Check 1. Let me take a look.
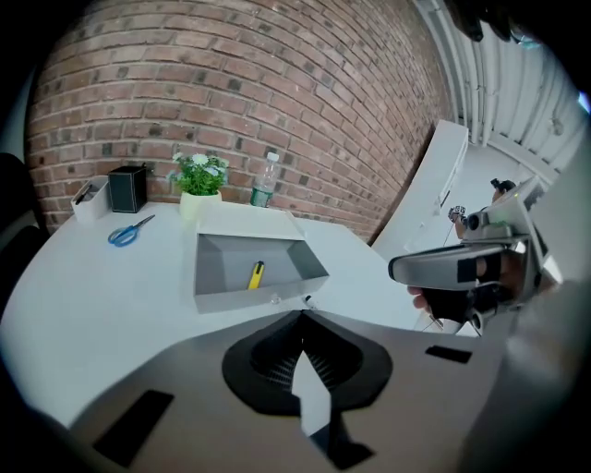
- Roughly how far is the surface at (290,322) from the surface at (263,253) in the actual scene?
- About 0.259 m
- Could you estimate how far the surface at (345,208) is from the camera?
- About 0.822 m
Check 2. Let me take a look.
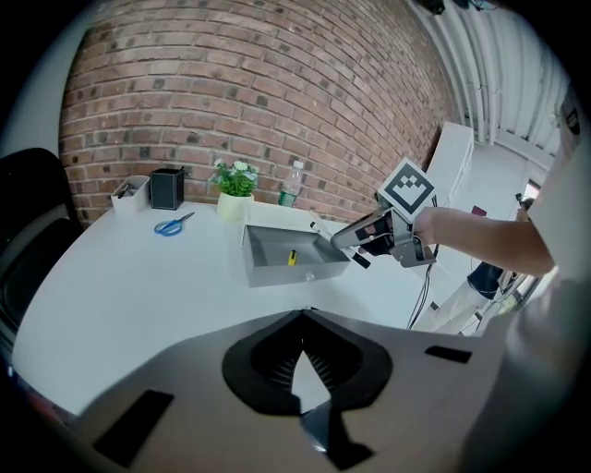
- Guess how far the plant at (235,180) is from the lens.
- About 0.385 m
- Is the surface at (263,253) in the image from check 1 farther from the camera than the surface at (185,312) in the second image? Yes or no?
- Yes
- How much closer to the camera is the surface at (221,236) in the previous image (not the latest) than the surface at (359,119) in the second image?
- 0.258 m
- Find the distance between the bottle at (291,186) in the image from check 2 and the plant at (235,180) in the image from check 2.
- About 0.185 m
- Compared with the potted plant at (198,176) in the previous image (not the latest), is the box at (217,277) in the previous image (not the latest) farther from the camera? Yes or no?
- No
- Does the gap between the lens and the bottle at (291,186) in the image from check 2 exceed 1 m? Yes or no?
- No
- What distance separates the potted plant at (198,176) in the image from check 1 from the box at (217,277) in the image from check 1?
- About 0.258 m
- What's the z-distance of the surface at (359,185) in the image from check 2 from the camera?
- About 0.749 m
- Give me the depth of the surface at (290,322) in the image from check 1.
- About 0.088 m
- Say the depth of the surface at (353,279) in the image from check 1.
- About 0.396 m
